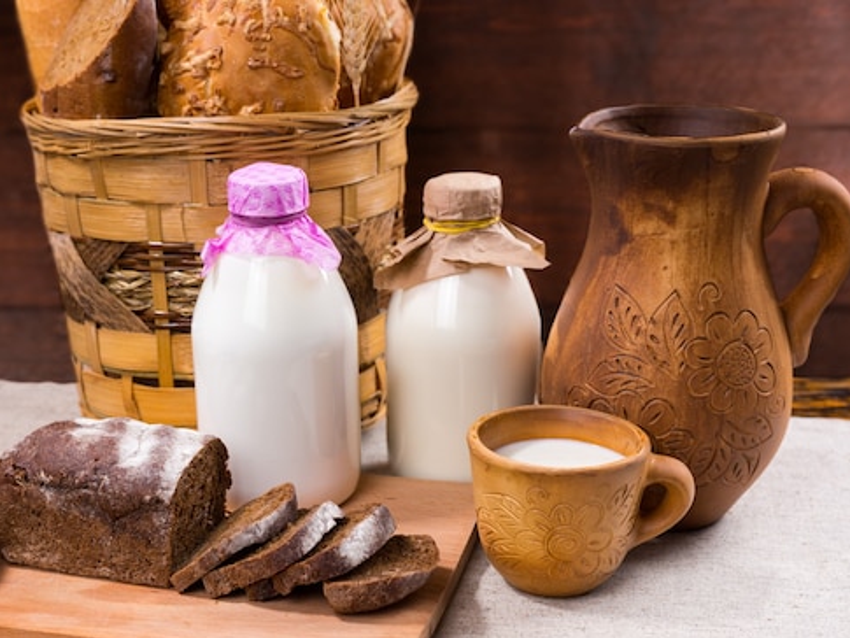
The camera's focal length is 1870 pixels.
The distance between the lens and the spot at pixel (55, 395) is 146.0 centimetres.
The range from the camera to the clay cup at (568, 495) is 105.4 centimetres.
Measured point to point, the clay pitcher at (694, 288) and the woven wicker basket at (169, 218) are 34.3 centimetres apart.
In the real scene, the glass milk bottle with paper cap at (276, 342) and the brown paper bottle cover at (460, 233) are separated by 13.9 centimetres, point to point.
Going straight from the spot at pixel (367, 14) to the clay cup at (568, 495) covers 36.7 centimetres.
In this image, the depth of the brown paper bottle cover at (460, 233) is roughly 117.5 centimetres.
